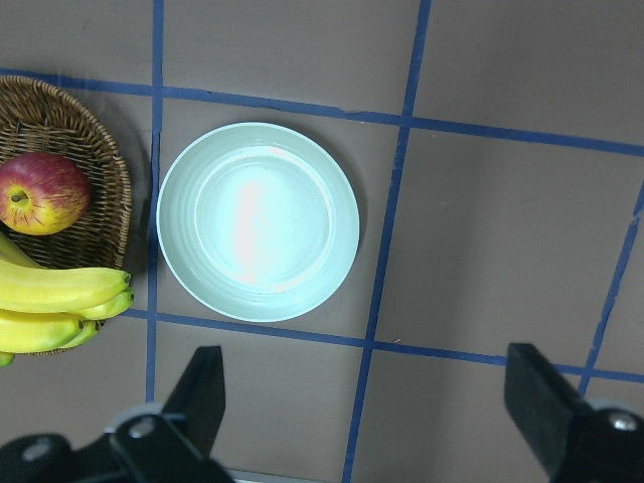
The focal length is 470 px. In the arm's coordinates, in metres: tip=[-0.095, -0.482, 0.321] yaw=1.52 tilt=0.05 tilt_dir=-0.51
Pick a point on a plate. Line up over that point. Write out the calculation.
Plate: pixel (259, 221)
Spot straight below the gripper: (356, 202)
Gap right in the image ≈ -0.097 m
Gap up in the image ≈ -0.021 m
Image right, in the arm's axes = (cos(yaw), sin(yaw)) = (cos(1.52), sin(1.52)) = (0.051, 0.999)
Image up, in the arm's axes = (-sin(yaw), cos(yaw)) = (-0.999, 0.051)
Move = gap right · image right + gap up · image up = -0.097 · (0.051, 0.999) + (-0.021) · (-0.999, 0.051) = (0.016, -0.098) m
Target = tip + move = (-0.095, -0.482) + (0.016, -0.098) = (-0.079, -0.580) m
Length of the move = √(0.016² + (-0.098)²) = 0.099 m
Lined up to begin with (within 0.02 m)? 0.099 ≥ 0.02, so no
